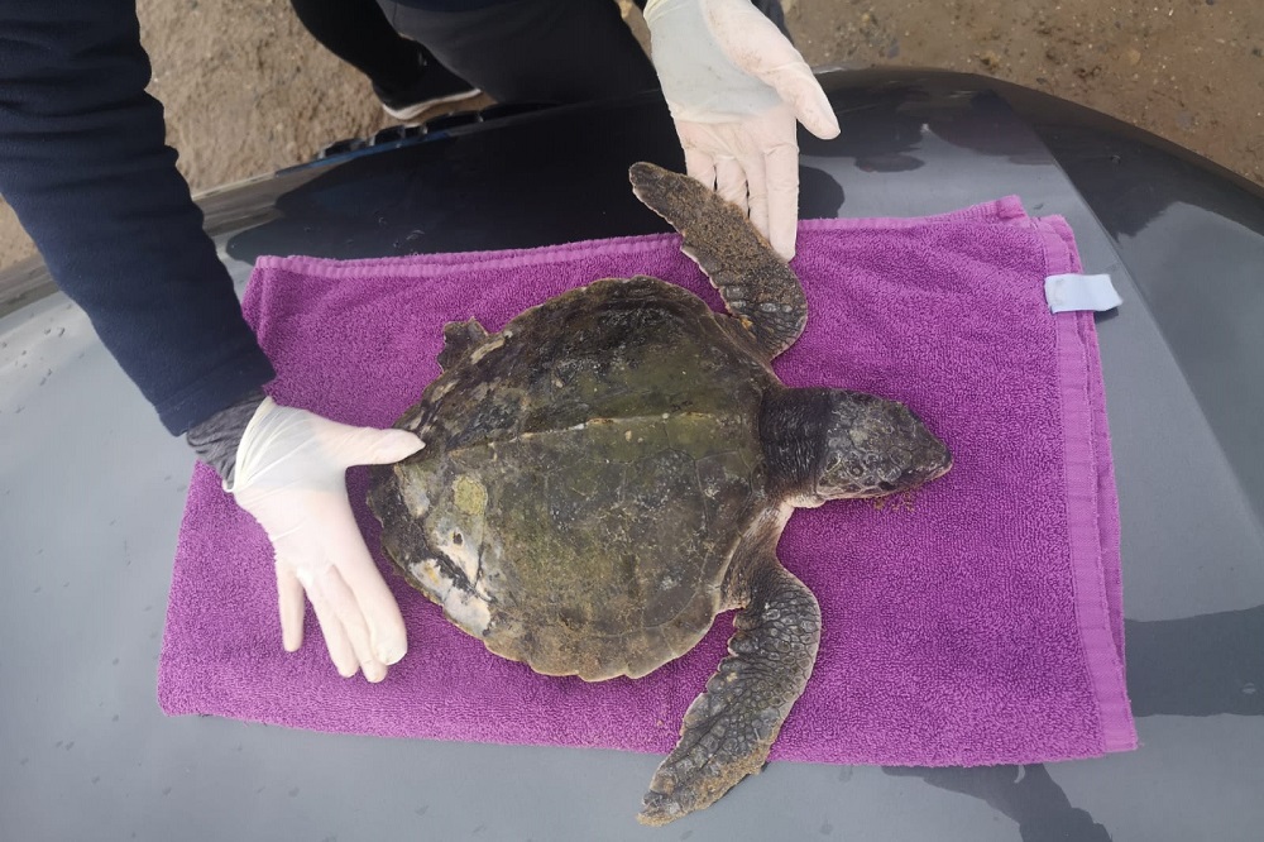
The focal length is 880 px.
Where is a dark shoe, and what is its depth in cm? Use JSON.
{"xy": [426, 89], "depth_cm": 96.8}
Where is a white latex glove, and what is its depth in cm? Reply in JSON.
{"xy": [321, 530], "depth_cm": 54.5}
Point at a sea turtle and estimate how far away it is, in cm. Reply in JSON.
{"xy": [642, 487], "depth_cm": 52.1}
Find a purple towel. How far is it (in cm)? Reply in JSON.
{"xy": [886, 578], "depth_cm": 56.4}
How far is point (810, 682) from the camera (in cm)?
54.6
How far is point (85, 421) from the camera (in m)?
0.65
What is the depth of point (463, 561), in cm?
54.5
